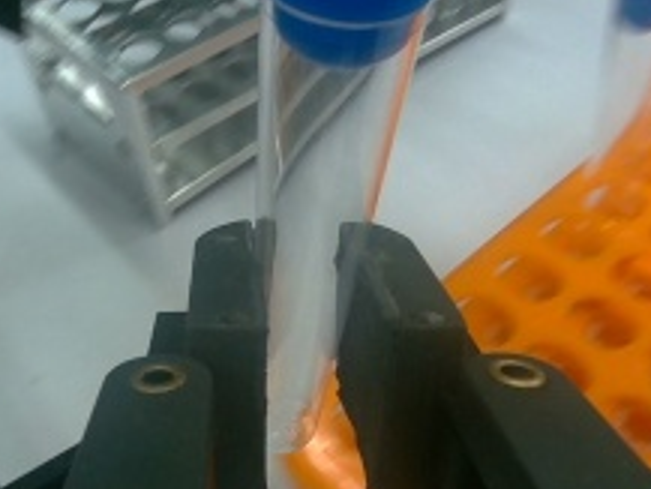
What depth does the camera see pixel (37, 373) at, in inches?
9.0
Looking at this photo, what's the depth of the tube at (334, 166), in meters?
0.067
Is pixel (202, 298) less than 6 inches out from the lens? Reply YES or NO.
YES
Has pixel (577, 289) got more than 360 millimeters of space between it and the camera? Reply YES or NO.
NO
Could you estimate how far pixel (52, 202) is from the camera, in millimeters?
293
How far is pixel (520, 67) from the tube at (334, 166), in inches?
12.7
